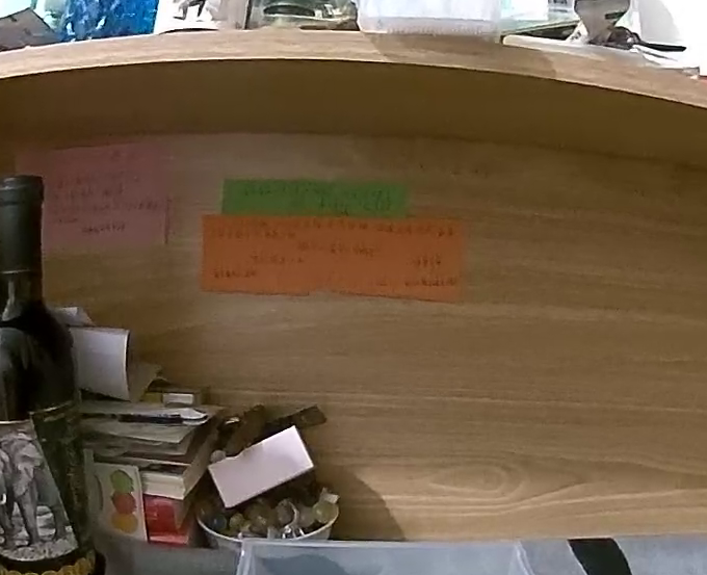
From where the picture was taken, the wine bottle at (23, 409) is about 32.1 centimetres away.
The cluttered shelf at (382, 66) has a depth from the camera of 29.4 centimetres.
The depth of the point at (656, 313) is 50.9 centimetres.
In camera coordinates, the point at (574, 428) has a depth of 51.6 centimetres.
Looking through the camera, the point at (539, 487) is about 51.9 centimetres away.
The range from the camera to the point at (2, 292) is 33.0 centimetres.
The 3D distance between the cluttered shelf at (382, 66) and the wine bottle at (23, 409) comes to 25.9 centimetres.
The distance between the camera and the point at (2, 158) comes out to 49.8 centimetres.
